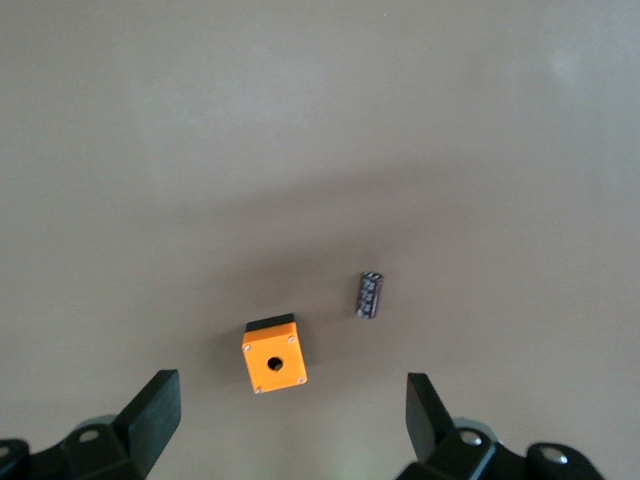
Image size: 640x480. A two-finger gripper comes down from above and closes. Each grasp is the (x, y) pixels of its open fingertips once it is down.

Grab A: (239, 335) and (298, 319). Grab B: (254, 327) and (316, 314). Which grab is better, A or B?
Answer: A

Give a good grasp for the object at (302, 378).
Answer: [[240, 344], [302, 330]]

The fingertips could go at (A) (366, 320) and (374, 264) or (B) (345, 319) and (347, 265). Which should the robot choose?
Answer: A

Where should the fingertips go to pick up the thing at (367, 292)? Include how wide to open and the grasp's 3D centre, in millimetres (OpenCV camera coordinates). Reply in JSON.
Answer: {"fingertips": [[351, 291], [384, 294]], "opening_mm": 49, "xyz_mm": [67, 75, 566]}

